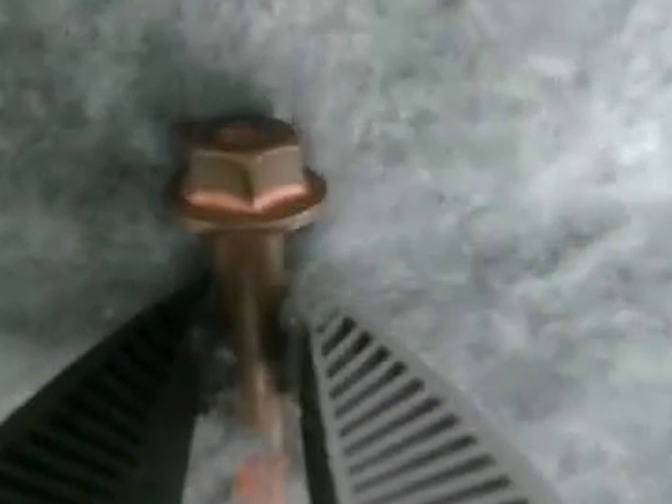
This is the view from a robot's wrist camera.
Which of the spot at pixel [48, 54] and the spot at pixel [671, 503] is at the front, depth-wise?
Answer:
the spot at pixel [48, 54]
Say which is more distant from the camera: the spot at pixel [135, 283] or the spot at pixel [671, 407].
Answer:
the spot at pixel [671, 407]
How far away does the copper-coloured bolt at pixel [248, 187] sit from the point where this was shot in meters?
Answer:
0.104 m
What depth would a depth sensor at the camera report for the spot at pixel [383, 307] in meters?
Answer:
0.129 m
